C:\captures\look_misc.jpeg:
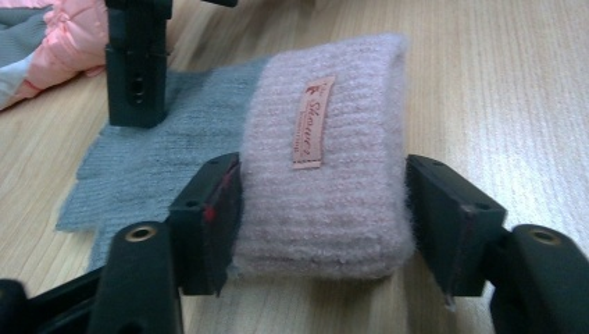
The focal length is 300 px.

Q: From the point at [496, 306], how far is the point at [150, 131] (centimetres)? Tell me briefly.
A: Around 15.1cm.
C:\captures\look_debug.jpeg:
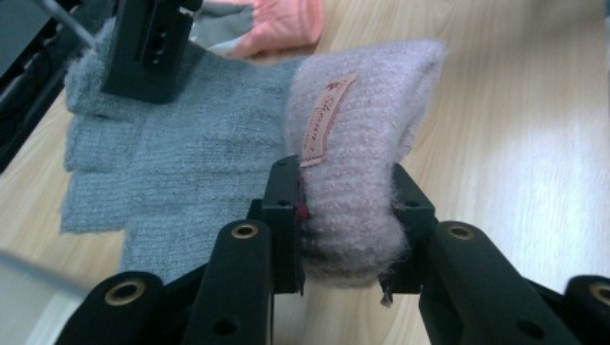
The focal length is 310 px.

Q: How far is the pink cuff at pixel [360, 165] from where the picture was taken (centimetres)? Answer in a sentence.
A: Its depth is about 8.3cm.
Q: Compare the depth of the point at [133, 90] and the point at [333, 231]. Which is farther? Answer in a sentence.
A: The point at [133, 90] is deeper.
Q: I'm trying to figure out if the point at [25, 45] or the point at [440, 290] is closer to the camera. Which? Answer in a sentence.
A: The point at [440, 290] is nearer the lens.
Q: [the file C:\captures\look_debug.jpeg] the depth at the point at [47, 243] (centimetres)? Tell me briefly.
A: Estimated at 31.5cm.
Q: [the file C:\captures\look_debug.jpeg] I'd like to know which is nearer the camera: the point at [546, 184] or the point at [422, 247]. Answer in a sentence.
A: The point at [422, 247] is closer to the camera.
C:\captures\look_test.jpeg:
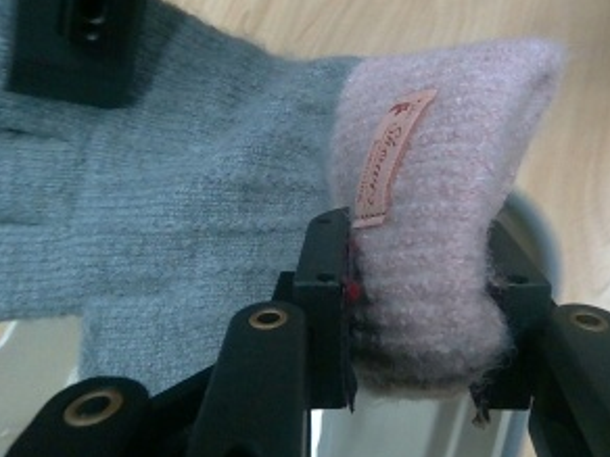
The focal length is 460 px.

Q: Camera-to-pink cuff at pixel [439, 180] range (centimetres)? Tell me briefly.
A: 8.4cm or so.
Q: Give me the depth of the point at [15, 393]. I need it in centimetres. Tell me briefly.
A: Roughly 27.2cm.
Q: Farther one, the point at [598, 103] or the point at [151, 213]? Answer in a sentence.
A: The point at [598, 103] is the more distant one.
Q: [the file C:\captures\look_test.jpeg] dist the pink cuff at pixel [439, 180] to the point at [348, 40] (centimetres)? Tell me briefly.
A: 26.6cm
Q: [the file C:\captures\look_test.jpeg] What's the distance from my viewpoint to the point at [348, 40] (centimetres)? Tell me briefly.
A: Looks like 32.0cm.
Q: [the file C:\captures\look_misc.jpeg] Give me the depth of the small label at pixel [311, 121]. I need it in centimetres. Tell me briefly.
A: 9.4cm.
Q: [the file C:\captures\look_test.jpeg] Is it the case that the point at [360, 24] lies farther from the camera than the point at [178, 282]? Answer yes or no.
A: Yes
